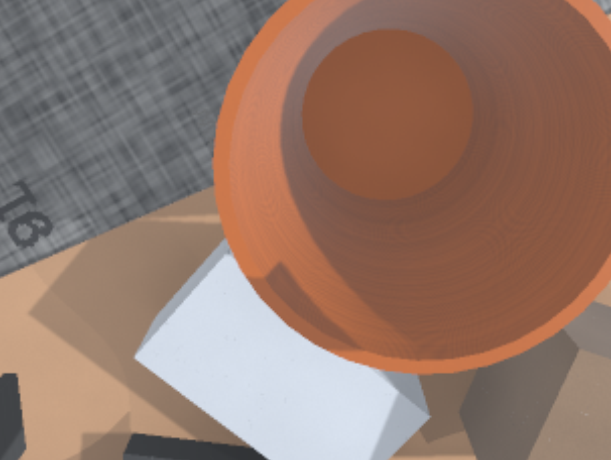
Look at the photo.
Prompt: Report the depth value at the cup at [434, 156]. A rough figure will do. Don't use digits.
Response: two hundred ten millimetres

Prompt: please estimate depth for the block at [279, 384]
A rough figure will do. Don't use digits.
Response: two hundred five millimetres

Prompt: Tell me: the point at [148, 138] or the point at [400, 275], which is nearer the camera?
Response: the point at [400, 275]

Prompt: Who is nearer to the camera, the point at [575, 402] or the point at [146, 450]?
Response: the point at [575, 402]

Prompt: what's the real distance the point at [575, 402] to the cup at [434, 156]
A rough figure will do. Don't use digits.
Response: eighty millimetres

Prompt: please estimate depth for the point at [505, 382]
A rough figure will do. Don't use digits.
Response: two hundred eleven millimetres

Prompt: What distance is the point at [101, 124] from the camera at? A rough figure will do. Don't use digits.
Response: two hundred fourteen millimetres

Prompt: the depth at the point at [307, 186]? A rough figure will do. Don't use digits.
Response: one hundred ninety millimetres

